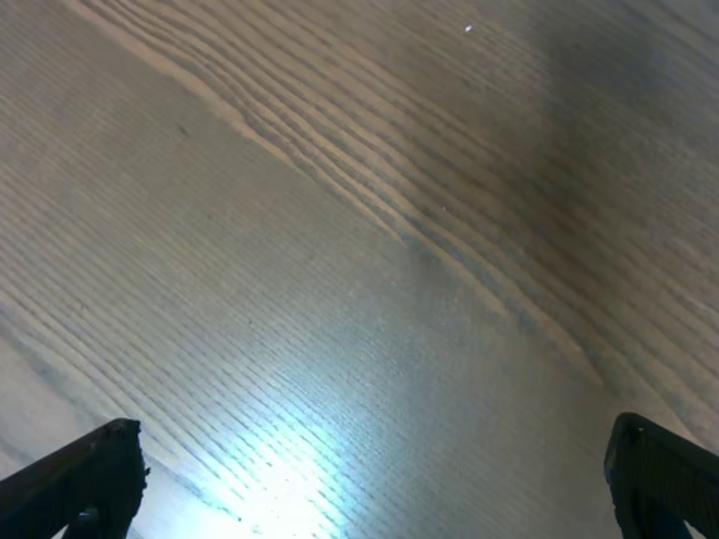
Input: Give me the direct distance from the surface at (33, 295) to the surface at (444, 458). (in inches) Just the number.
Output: 10.5
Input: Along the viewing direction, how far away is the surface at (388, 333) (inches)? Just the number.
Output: 11.1
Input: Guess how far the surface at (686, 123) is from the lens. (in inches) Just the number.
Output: 10.9
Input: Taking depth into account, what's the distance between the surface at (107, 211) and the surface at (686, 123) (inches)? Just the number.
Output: 13.8
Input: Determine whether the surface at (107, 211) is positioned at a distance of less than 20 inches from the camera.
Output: yep
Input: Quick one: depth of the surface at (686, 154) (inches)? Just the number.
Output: 10.8
